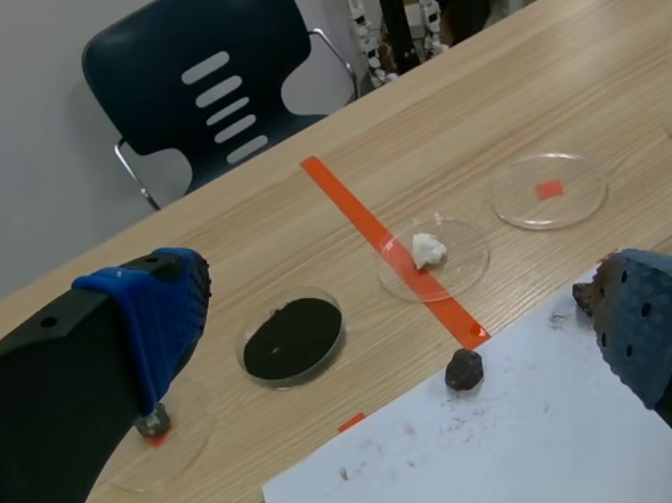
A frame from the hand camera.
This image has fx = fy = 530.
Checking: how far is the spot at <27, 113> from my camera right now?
about 105.4 centimetres
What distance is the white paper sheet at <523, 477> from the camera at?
about 28.4 centimetres
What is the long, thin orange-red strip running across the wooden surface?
It is a strip of coloured tape stuck to the table.
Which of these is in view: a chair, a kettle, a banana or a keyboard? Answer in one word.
Chair
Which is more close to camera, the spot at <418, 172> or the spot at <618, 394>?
the spot at <618, 394>
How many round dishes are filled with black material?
Just one
